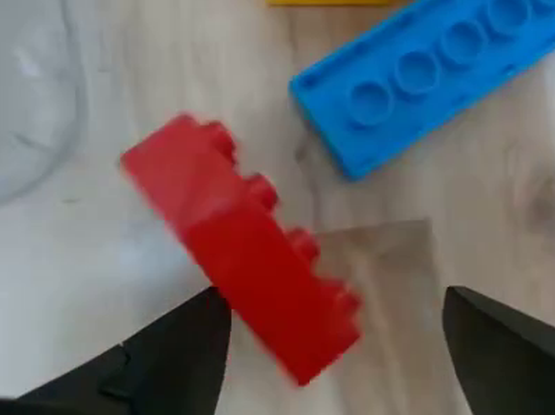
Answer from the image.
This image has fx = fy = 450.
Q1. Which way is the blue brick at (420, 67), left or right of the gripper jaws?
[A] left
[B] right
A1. [B]

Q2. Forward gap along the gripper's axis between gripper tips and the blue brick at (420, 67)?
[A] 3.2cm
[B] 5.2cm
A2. [A]

